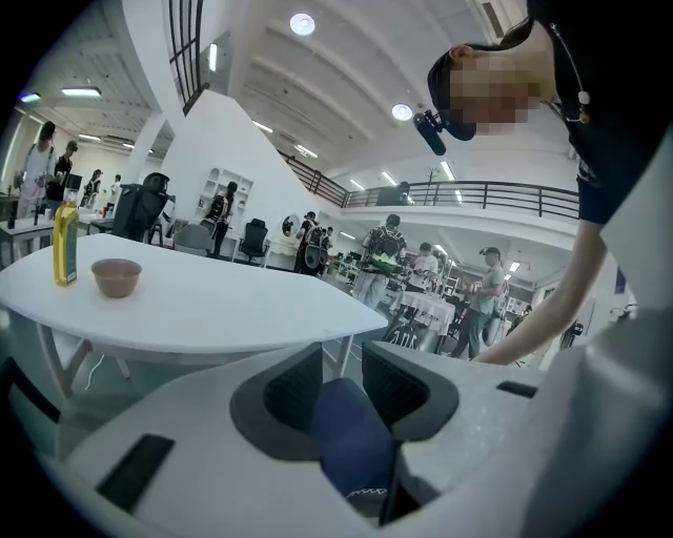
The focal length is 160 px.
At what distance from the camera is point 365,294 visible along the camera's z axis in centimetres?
189.7

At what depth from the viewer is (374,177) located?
16.033ft

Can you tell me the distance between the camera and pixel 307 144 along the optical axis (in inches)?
183.44

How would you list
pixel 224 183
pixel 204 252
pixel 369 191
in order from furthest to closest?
1. pixel 369 191
2. pixel 224 183
3. pixel 204 252

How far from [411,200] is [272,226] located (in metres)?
3.62

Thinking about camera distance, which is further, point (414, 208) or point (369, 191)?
point (369, 191)

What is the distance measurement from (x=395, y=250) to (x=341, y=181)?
5117mm

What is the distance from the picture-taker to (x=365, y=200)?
5.15m

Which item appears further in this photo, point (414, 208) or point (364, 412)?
point (414, 208)

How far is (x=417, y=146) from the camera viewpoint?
11.570 feet

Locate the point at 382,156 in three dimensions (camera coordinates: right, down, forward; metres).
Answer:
(1.340, -3.464, 4.303)

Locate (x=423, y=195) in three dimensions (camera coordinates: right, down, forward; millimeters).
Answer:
(2192, -1840, 3674)

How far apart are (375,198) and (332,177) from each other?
2045mm

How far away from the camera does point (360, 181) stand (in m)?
5.35

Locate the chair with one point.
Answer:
(352, 446)

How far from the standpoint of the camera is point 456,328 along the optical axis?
3.23 m

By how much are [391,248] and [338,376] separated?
4.557ft

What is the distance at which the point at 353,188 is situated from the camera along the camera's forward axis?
5645mm
